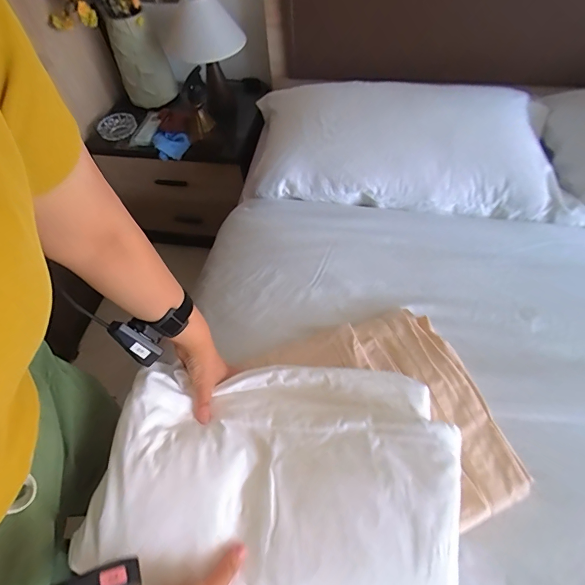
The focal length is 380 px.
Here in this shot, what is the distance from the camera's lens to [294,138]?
89.3 centimetres

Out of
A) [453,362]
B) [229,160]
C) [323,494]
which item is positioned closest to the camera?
[323,494]

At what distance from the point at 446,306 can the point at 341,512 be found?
1.448 feet

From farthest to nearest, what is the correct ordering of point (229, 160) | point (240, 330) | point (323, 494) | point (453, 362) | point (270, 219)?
1. point (229, 160)
2. point (270, 219)
3. point (240, 330)
4. point (453, 362)
5. point (323, 494)

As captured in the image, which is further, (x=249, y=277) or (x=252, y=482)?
(x=249, y=277)

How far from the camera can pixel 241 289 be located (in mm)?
801

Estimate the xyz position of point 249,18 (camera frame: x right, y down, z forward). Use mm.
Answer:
(-132, -843, 1172)

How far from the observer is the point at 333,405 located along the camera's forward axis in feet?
1.77

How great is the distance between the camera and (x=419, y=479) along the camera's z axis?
1.531 ft

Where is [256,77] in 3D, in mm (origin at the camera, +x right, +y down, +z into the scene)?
(-126, -761, 1348)

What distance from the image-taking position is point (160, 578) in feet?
1.36

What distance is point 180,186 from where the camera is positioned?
131.4cm

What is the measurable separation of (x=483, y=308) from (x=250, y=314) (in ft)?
1.48

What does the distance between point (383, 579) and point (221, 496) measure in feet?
0.68

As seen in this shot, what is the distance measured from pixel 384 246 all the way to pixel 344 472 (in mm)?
499

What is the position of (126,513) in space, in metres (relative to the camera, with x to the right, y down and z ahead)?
(-0.193, 0.257, 0.441)

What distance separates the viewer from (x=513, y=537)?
1.799 ft

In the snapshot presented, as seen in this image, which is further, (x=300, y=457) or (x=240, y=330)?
(x=240, y=330)

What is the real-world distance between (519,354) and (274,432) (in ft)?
1.53

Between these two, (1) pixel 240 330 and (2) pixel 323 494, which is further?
(1) pixel 240 330

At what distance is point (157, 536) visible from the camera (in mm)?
435

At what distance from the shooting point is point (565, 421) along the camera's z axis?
0.62m

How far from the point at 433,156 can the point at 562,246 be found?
334mm
